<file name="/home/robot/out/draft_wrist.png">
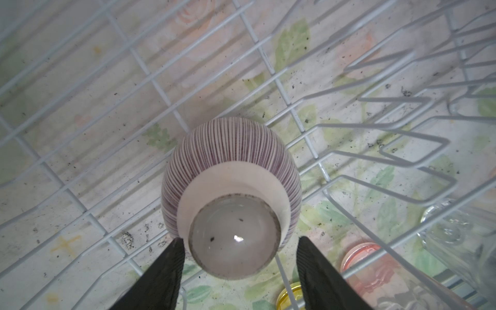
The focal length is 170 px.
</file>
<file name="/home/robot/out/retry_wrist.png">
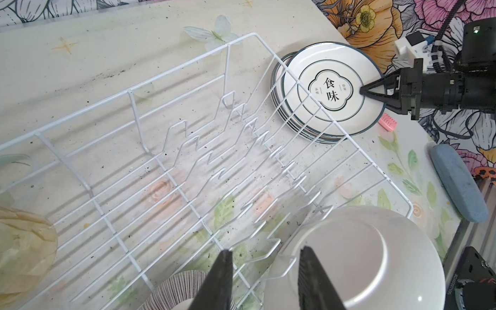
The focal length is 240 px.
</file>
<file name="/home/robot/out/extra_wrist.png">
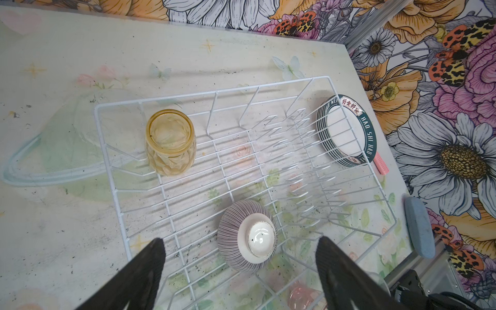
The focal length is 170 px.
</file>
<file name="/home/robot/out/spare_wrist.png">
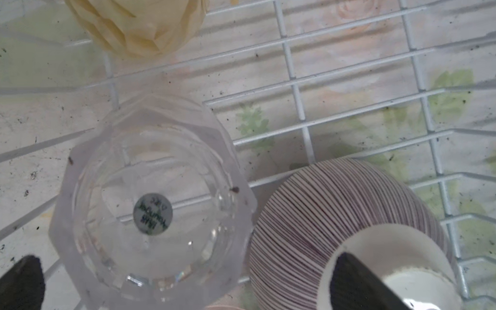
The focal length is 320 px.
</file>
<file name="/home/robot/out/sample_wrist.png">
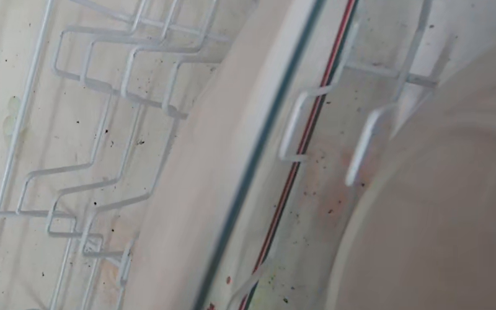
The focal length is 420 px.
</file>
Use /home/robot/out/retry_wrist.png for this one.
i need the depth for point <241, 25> 51.0 cm
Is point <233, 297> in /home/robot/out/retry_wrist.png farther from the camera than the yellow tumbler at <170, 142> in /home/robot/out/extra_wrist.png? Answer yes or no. yes
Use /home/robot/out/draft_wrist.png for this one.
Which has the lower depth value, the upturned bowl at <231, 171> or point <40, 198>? the upturned bowl at <231, 171>
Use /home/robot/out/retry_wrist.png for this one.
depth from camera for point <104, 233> 31.9 cm
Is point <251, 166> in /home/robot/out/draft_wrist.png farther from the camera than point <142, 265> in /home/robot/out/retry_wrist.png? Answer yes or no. no
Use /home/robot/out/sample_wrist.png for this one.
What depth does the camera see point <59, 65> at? 30.8 cm
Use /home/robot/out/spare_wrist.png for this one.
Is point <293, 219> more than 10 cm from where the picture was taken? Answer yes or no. yes
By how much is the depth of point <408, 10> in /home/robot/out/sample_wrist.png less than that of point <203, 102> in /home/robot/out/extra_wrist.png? 15.4 cm
